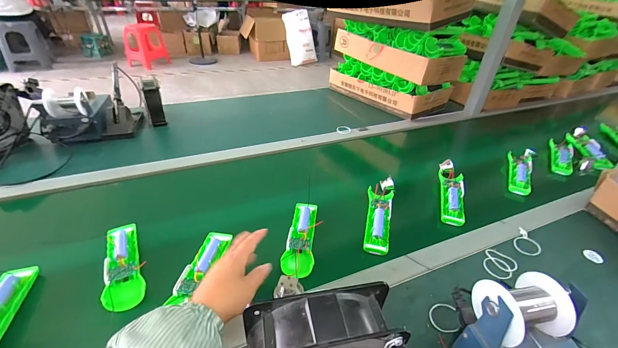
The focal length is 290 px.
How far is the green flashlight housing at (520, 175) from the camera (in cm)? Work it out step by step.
Opposite edges: (527, 148), (523, 196)
Physical size ~ 11.8 cm
Size in the image = sqrt((527 - 523)**2 + (196 - 148)**2) = 48 px
Depth = focal length * physical size / size in the image = 290 * 11.8 / 48 = 71.3 cm
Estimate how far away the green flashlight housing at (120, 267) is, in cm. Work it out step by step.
Opposite edges: (130, 223), (121, 311)
Physical size ~ 13.7 cm
Size in the image = sqrt((130 - 121)**2 + (311 - 223)**2) = 88 px
Depth = focal length * physical size / size in the image = 290 * 13.7 / 88 = 45.1 cm
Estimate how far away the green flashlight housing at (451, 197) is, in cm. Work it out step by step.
Opposite edges: (450, 159), (453, 226)
Physical size ~ 14.8 cm
Size in the image = sqrt((453 - 450)**2 + (226 - 159)**2) = 67 px
Depth = focal length * physical size / size in the image = 290 * 14.8 / 67 = 64.1 cm
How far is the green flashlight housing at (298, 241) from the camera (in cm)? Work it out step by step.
Opposite edges: (301, 203), (296, 278)
Physical size ~ 13.2 cm
Size in the image = sqrt((301 - 296)**2 + (278 - 203)**2) = 75 px
Depth = focal length * physical size / size in the image = 290 * 13.2 / 75 = 51.0 cm
